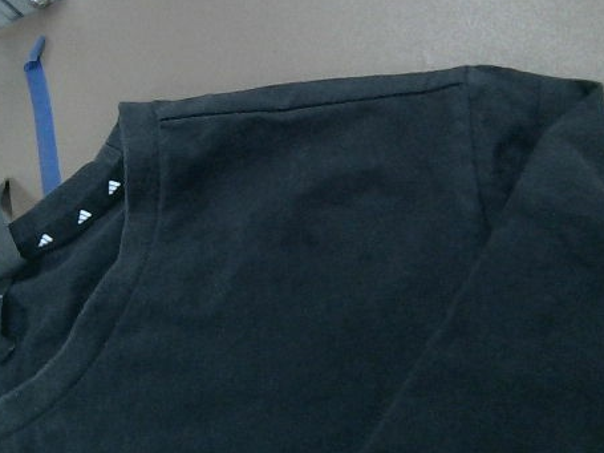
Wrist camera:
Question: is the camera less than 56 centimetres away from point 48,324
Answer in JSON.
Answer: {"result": true}

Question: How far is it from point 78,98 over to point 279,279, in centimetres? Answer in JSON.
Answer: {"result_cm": 14.0}

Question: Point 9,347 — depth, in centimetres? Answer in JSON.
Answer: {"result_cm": 25.4}

